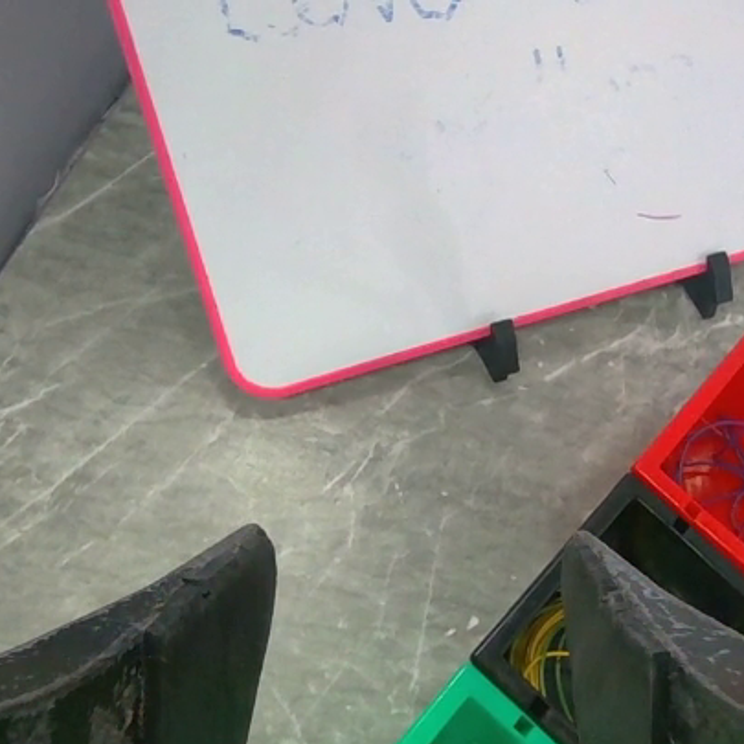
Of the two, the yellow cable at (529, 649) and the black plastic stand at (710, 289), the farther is the black plastic stand.
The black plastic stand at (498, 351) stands 37 millimetres high.
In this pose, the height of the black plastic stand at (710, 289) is 43 millimetres.
